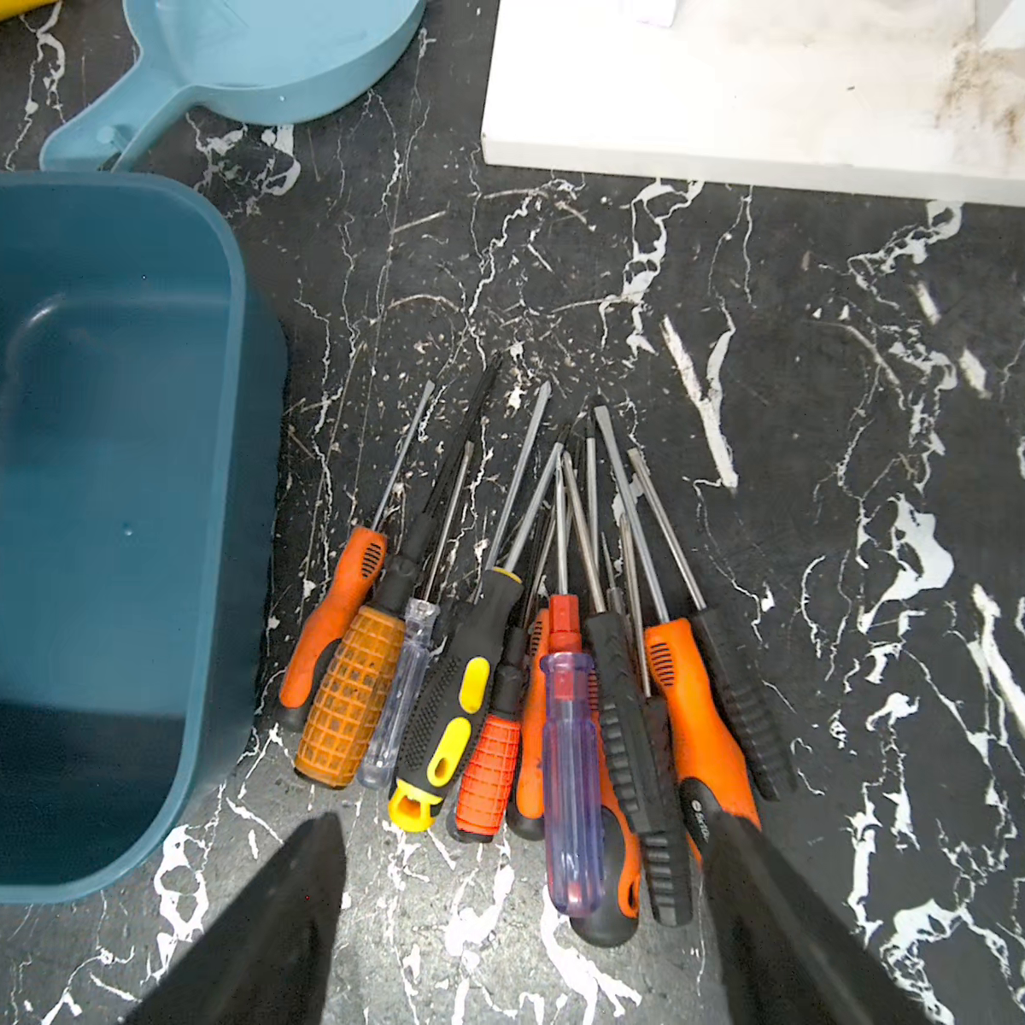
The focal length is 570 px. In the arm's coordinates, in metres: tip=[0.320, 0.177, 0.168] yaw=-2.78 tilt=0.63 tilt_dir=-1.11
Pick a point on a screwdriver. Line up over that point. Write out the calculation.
Screwdriver: at (735, 685)
Going straight down, the gripper lands at: (554, 722)
Offset right in the image ≈ 0.072 m
Offset up in the image ≈ 0.012 m
Image right, in the arm's axes = (cos(yaw), sin(yaw)) = (cos(-2.78), sin(-2.78)) = (-0.935, -0.354)
Image up, in the arm's axes = (-sin(yaw), cos(yaw)) = (0.354, -0.935)
Move = offset right · image right + offset up · image up = 0.072 · (-0.935, -0.354) + 0.012 · (0.354, -0.935) = (-0.063, -0.037) m
Goal = tip + move = (0.320, 0.177) + (-0.063, -0.037) = (0.257, 0.140) m
Distance to move = √((-0.063)² + (-0.037)²) = 0.073 m
Lined up to begin with (within 0.02 m)? 0.073 ≥ 0.02, so no
